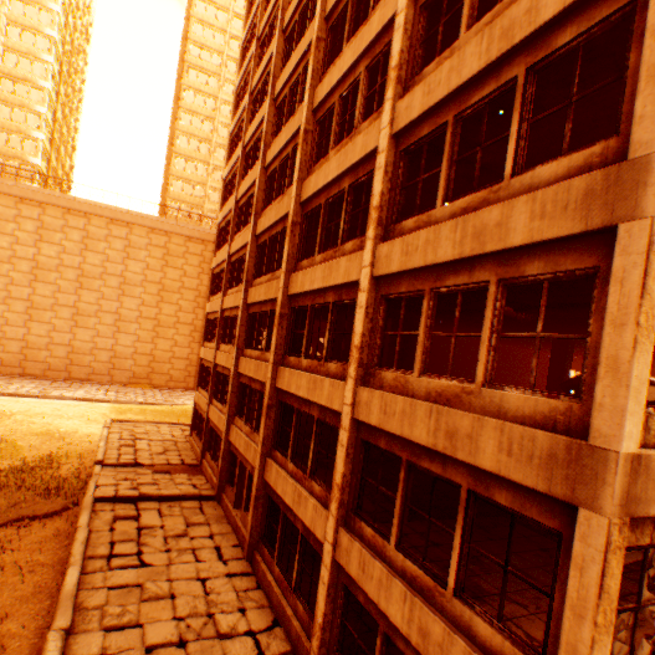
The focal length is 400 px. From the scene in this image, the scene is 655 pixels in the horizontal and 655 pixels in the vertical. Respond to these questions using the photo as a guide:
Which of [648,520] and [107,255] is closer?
[648,520]

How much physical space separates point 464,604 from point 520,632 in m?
1.12

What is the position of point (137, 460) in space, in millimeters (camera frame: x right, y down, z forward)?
(-10377, 7256, 20446)

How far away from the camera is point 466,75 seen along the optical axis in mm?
7033

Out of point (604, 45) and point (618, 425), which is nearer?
point (618, 425)

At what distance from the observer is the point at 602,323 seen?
4.56 m

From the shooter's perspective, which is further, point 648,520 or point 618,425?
point 648,520

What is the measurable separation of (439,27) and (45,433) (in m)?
27.6

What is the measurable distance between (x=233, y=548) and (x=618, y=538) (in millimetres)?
12054

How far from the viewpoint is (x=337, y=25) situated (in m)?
13.3

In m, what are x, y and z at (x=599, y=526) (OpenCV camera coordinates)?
(2.72, 2.02, 4.07)

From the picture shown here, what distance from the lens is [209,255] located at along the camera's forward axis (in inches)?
1814

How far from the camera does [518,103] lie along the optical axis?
614cm

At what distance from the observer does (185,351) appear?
147 feet

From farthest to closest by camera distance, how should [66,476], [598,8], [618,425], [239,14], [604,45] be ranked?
[239,14]
[66,476]
[604,45]
[598,8]
[618,425]

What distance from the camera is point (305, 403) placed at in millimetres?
10892

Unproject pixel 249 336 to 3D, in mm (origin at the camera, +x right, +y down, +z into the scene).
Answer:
(-3503, 434, 17279)

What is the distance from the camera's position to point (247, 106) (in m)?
22.8

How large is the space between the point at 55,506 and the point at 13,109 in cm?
5133

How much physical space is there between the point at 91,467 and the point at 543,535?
64.0 ft

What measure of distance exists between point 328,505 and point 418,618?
11.1 feet

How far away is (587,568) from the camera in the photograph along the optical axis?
13.4 feet

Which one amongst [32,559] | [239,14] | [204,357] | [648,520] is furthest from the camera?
[239,14]
